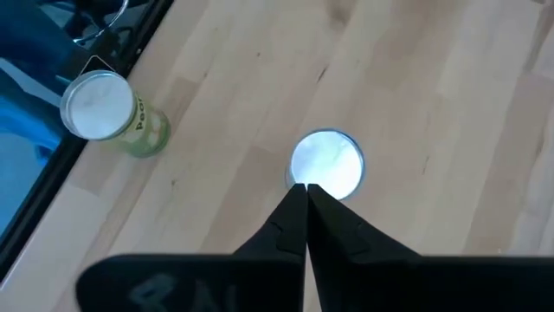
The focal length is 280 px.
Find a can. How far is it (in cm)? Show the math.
Position in the image: (106, 113)
Opposite edges: (107, 141), (127, 83)
Size in pixels = √((127 − 107)² + (141 − 83)²) = 61 px
Actual size ≈ 5.7 cm
Depth = focal length × actual size / size in pixels = 280 × 5.7 / 61 = 26.2 cm
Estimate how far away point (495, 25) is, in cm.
38.6
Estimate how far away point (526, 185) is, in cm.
34.3
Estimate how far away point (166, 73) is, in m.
0.37
